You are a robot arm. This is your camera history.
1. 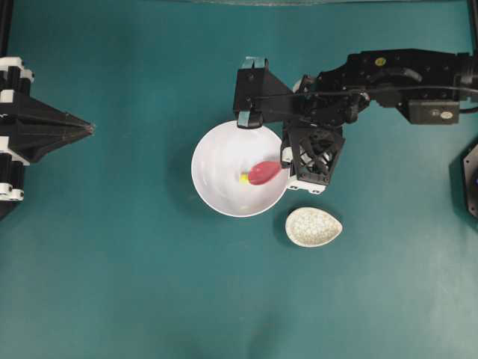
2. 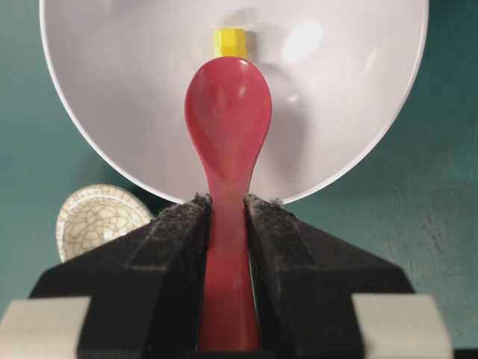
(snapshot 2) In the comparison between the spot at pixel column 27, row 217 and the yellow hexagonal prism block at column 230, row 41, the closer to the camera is the yellow hexagonal prism block at column 230, row 41.
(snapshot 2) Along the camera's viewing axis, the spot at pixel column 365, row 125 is 7.6 in out.
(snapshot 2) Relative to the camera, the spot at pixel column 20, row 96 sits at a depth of 10.9 in.
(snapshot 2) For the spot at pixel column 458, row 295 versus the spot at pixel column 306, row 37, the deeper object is the spot at pixel column 458, row 295.
